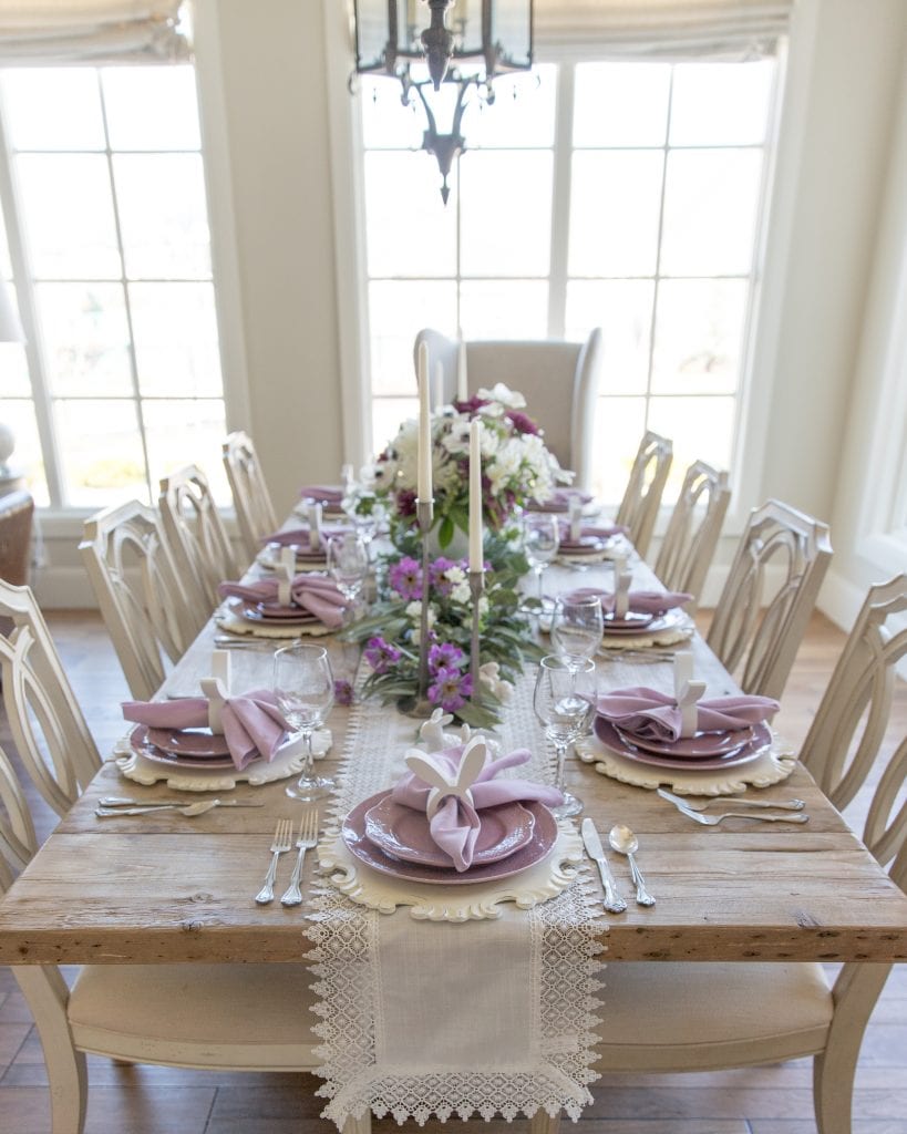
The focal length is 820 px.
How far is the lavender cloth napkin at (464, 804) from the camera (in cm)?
98.4
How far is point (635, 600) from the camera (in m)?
1.626
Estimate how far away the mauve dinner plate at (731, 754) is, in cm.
113.3
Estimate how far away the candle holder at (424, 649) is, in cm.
125.3
